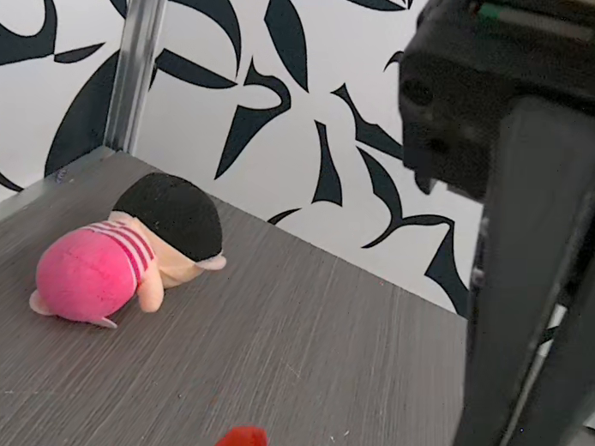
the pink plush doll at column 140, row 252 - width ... 0.09 m
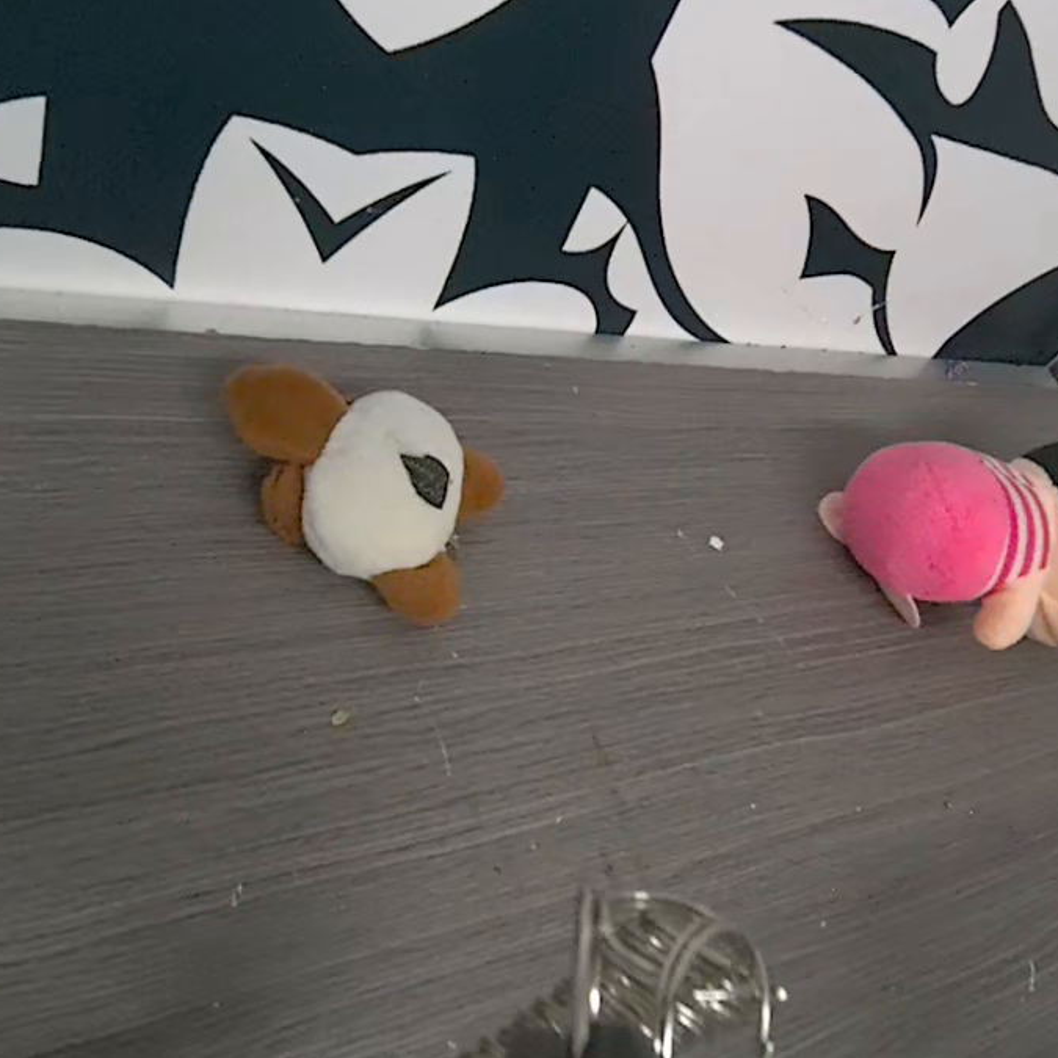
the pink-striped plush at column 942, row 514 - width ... 0.10 m
